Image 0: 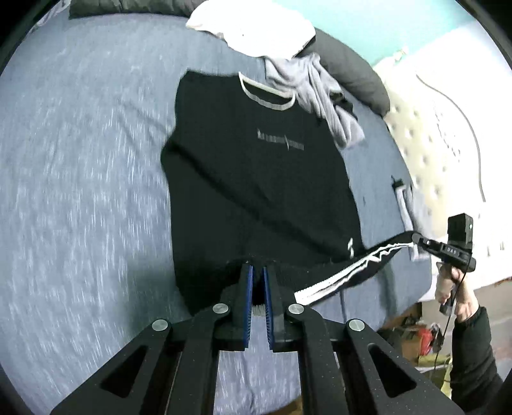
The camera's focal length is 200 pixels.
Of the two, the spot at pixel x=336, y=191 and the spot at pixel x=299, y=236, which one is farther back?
The spot at pixel x=336, y=191 is the more distant one.

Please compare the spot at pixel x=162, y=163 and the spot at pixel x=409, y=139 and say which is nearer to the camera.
Closer: the spot at pixel x=162, y=163

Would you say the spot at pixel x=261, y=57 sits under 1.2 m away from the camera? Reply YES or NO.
YES

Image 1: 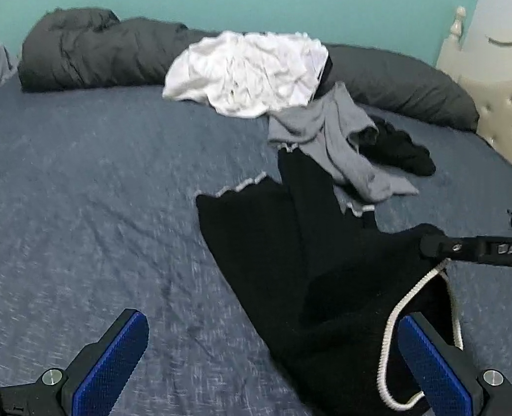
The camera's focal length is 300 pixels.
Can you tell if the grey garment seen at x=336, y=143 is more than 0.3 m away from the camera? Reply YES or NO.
YES

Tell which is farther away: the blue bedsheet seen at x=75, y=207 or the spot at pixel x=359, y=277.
the blue bedsheet seen at x=75, y=207

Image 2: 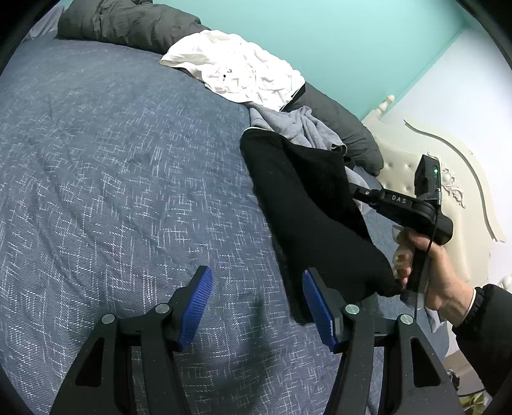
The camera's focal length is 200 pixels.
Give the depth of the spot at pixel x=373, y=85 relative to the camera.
0.955 m, roughly.

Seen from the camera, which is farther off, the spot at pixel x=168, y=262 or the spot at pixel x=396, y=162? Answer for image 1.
The more distant is the spot at pixel x=396, y=162.

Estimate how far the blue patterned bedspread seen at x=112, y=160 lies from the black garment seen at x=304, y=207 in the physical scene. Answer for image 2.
I'd say 0.217 m.

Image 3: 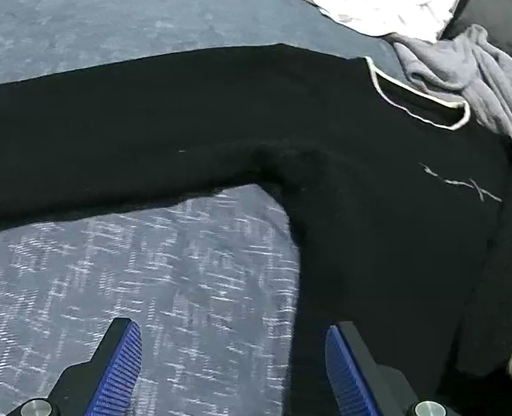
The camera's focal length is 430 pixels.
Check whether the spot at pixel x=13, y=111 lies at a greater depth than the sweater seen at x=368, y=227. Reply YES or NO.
NO

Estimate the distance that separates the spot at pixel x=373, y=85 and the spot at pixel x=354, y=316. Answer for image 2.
1.510 m

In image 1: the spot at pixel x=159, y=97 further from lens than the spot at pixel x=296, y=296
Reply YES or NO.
YES

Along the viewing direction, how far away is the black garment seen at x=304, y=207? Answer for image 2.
It's roughly 0.231 m from the lens.

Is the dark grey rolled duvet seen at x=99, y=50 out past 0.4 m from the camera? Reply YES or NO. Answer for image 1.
YES

